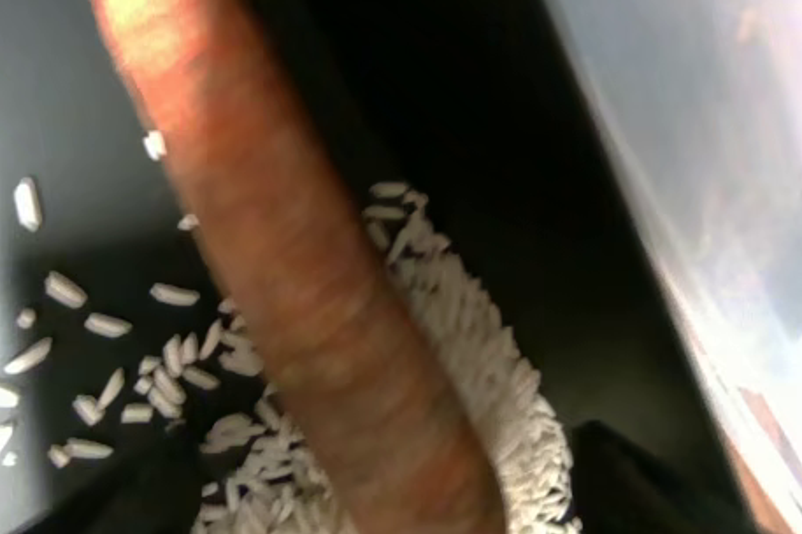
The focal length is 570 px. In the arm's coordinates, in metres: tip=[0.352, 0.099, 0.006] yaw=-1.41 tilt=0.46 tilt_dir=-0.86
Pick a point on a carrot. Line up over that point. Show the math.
Carrot: pixel (353, 369)
Going straight down, the gripper lands at: (373, 452)
Offset right in the picture ≈ -0.007 m
Offset up in the picture ≈ 0.020 m
Picture right, in the arm's axes = (cos(yaw), sin(yaw)) = (cos(-1.41), sin(-1.41)) = (0.160, -0.987)
Picture up, in the arm's axes = (-sin(yaw), cos(yaw)) = (0.987, 0.160)
Move = offset right × picture right + offset up × picture up = -0.007 × (0.160, -0.987) + 0.020 × (0.987, 0.160) = (0.019, 0.010) m
Goal = tip + move = (0.352, 0.099) + (0.019, 0.010) = (0.371, 0.109) m
Distance to move = √(0.019² + 0.010²) = 0.021 m
Already lined up (within 0.02 m)? 0.021 ≥ 0.02, so no
